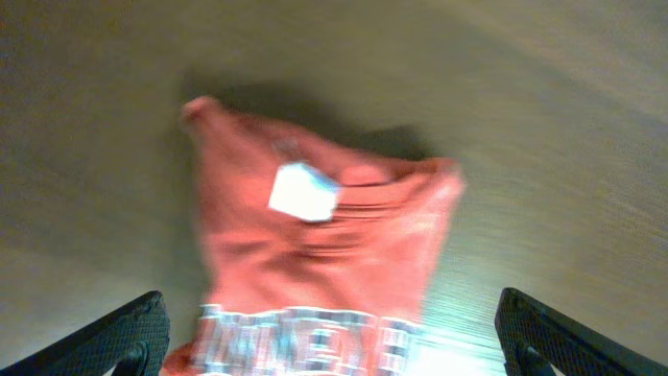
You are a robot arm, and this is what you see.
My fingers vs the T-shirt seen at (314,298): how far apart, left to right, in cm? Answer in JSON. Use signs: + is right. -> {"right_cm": -1.2}
